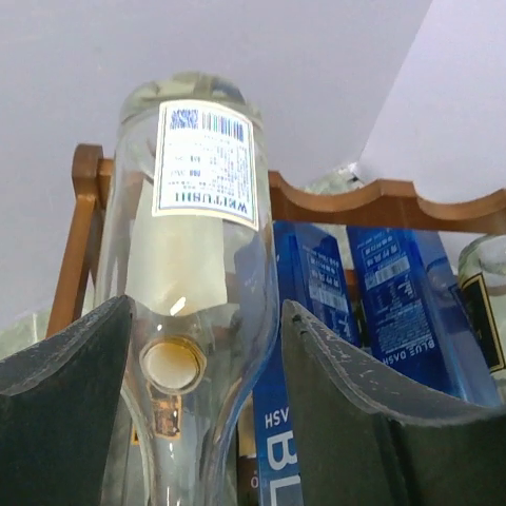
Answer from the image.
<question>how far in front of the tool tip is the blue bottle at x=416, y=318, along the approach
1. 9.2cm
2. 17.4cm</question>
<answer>1. 9.2cm</answer>
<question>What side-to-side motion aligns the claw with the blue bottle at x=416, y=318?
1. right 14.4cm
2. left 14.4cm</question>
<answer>1. right 14.4cm</answer>
